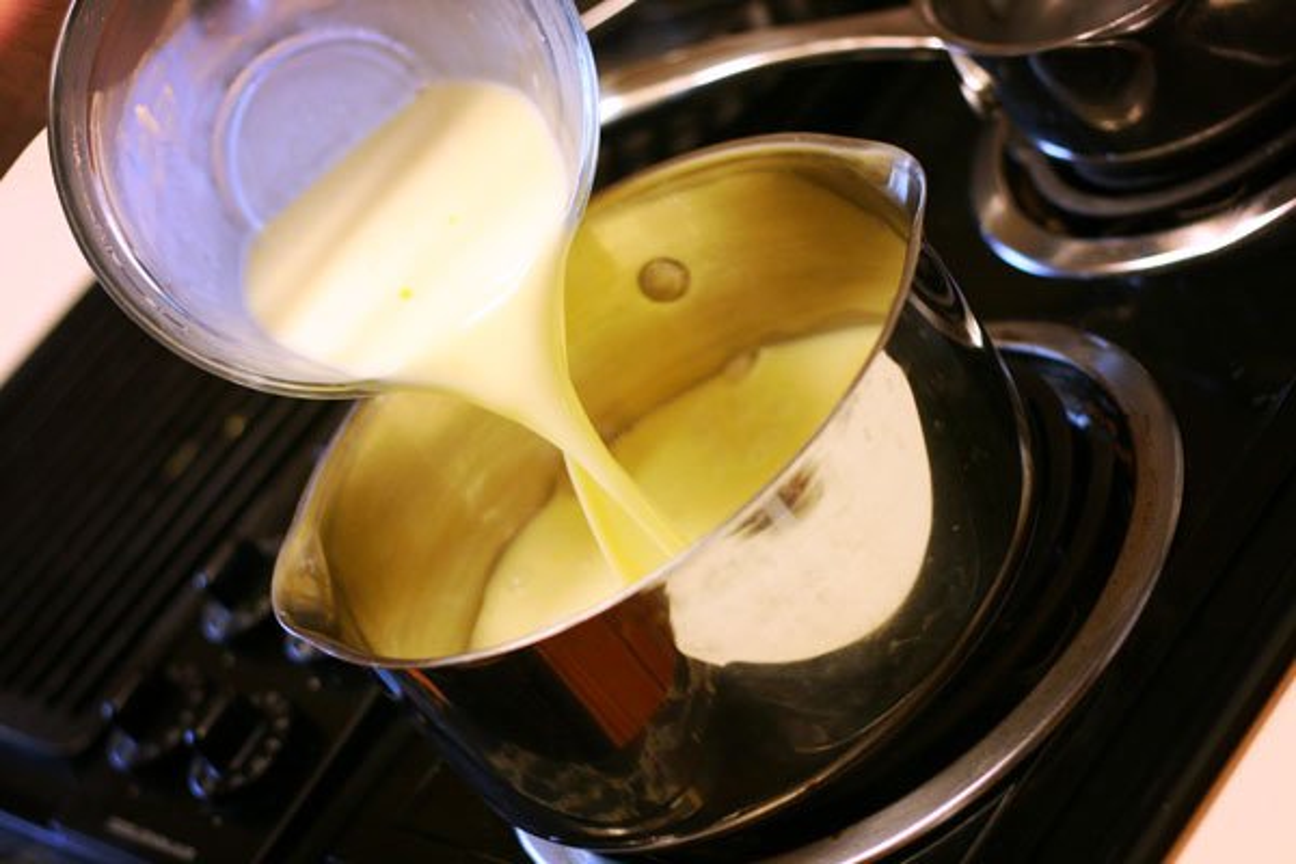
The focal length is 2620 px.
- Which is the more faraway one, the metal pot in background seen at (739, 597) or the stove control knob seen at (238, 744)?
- The stove control knob.
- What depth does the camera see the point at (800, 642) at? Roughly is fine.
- 666 mm.
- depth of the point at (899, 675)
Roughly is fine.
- 693 mm.
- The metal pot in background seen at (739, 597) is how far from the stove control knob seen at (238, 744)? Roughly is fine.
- 211 mm.
